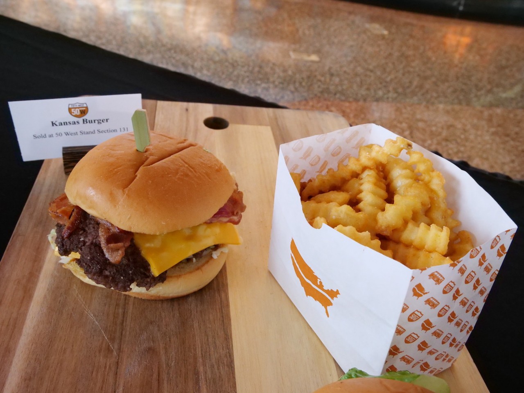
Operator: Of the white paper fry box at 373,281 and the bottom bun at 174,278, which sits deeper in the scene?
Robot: bottom bun
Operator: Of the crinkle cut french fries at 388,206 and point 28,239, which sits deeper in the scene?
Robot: point 28,239
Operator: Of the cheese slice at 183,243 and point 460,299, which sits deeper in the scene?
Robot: cheese slice at 183,243
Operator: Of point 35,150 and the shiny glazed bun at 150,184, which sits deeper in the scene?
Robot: point 35,150
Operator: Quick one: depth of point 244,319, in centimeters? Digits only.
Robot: 38.9
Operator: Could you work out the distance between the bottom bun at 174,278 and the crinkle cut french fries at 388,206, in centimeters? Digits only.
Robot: 14.1
